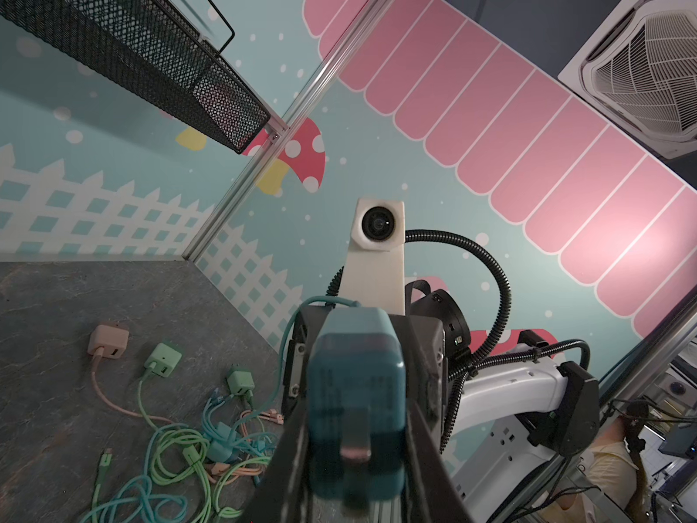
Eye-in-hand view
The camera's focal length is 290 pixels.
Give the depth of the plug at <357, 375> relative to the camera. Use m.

About 0.076 m

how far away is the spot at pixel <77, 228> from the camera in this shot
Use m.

About 0.555 m

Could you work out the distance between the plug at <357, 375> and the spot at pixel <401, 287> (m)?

About 0.112 m

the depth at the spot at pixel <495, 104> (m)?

About 0.708 m

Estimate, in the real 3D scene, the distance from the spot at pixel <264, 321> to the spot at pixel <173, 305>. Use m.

About 0.254 m

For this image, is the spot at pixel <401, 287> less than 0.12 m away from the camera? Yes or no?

No

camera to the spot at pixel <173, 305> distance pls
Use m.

About 0.636 m

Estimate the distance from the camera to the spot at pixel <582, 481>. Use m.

About 0.648 m

